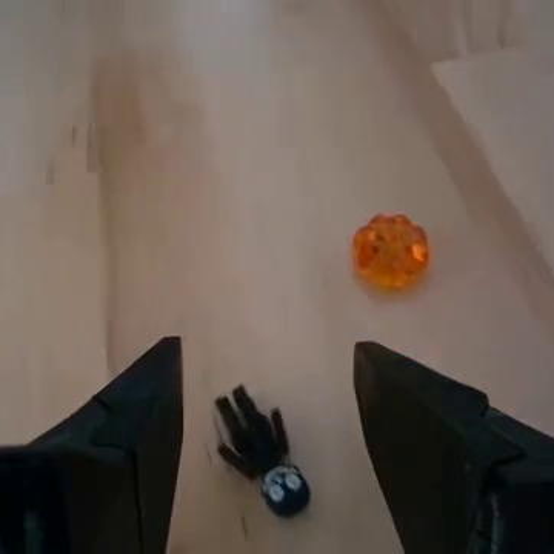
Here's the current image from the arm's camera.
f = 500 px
The estimated distance from the orange pumpkin trinket at <390, 251> to the black spider-like trinket at <260, 453> is 7.1 cm.
The width across the orange pumpkin trinket at <390, 251> works out to 2.4 cm.
Comparing the orange pumpkin trinket at <390, 251> and the black spider-like trinket at <260, 453>, the more distant object is the orange pumpkin trinket.
